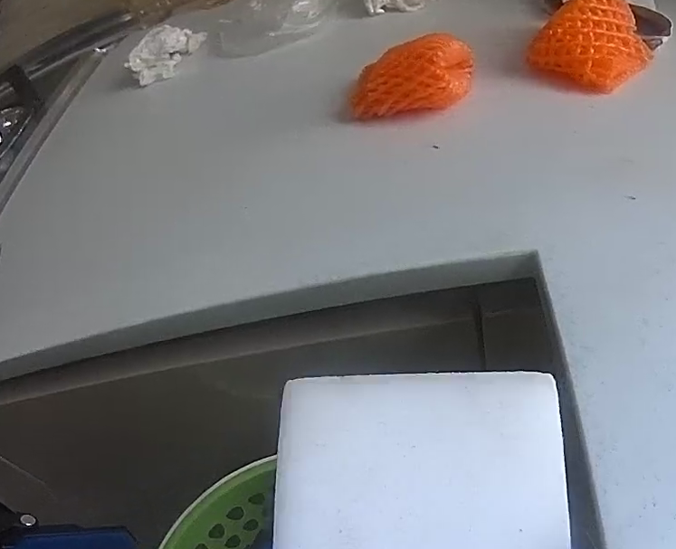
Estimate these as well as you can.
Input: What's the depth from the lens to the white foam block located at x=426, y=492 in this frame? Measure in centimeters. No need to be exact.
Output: 10 cm
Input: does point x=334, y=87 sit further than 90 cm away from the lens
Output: nope
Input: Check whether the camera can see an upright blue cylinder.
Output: nope
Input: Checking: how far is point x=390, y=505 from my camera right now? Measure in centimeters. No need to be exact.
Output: 10 cm
